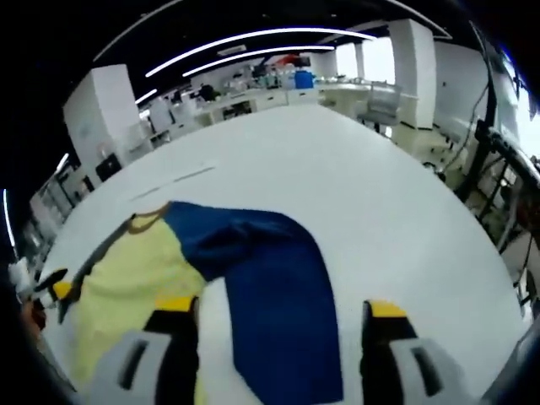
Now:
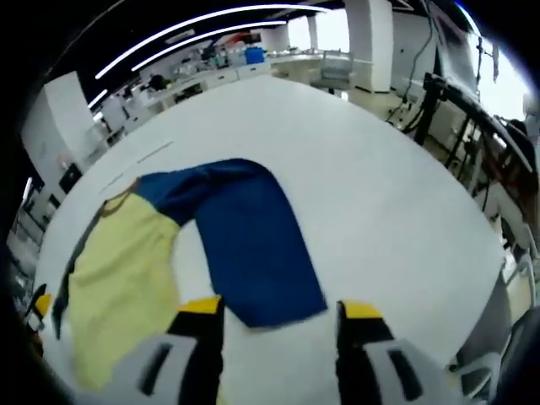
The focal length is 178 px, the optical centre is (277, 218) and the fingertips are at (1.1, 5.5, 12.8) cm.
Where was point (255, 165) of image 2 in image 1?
[295, 226]
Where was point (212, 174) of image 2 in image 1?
[249, 232]
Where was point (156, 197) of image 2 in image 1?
[185, 235]
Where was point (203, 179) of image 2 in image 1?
[239, 237]
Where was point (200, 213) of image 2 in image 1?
[230, 275]
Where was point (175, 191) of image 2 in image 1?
[206, 241]
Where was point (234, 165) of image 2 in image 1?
[273, 222]
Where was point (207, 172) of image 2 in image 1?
[244, 229]
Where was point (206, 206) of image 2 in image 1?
[238, 268]
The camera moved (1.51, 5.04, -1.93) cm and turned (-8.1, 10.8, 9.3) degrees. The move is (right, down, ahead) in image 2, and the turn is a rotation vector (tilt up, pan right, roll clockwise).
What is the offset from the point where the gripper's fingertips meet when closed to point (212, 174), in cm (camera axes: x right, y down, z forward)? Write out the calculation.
Same point in image 1: (249, 232)
Lens distortion: too large to triangulate
Estimated depth ≈ 20.2 cm
Right of the camera ≈ -8.0 cm
Down from the camera ≈ -5.5 cm
From the fingertips = (right, down, depth) - fingertips = (-8.0, -5.5, 20.2) - (1.1, 5.5, 12.8) = (-9.1, -11.0, 7.4) cm
Between the fingers? no
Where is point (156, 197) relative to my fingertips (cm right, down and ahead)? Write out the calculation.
Same point in image 1: (185, 235)
Lens distortion: too large to triangulate
Estimated depth ≈ 22.9 cm
Right of the camera ≈ -19.0 cm
Down from the camera ≈ -3.4 cm
From the fingertips = (right, down, depth) - fingertips = (-19.0, -3.4, 22.9) - (1.1, 5.5, 12.8) = (-20.1, -8.9, 10.1) cm
Between the fingers? no
